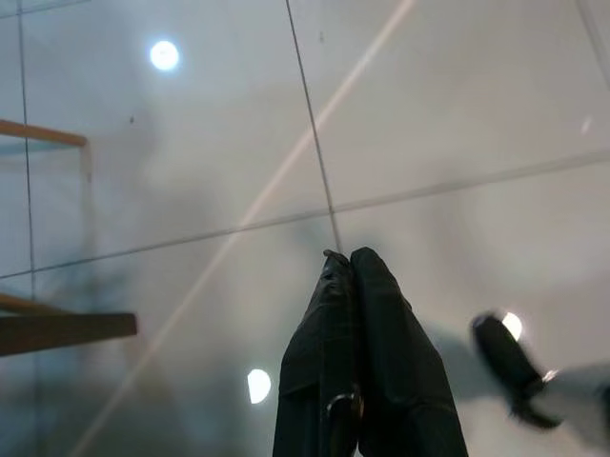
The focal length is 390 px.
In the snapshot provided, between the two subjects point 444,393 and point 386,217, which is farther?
point 386,217

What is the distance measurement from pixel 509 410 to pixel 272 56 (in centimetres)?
80.4

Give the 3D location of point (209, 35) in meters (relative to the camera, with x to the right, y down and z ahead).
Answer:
(-0.214, -0.426, 0.844)

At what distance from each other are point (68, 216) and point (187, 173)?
283 mm

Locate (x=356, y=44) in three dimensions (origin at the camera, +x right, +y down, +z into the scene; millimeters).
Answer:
(107, -393, 813)

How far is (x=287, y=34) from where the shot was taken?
2.709ft

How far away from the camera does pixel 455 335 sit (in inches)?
26.38

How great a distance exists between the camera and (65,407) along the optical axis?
0.820 metres

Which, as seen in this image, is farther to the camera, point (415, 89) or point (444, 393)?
point (415, 89)

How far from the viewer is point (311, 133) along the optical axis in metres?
0.780

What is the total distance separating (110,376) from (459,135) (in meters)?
0.886

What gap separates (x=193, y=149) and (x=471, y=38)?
25.30 inches

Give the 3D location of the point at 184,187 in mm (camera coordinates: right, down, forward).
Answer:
(-259, -90, 818)

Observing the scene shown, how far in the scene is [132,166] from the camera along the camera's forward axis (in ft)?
2.757

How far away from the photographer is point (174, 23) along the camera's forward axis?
86.1cm

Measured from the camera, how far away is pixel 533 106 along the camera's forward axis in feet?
2.647

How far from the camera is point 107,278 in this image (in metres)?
0.828

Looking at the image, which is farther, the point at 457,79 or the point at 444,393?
the point at 457,79

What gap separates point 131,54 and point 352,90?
50.4cm

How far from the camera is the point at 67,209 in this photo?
2.766 feet

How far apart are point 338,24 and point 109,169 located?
0.590 meters
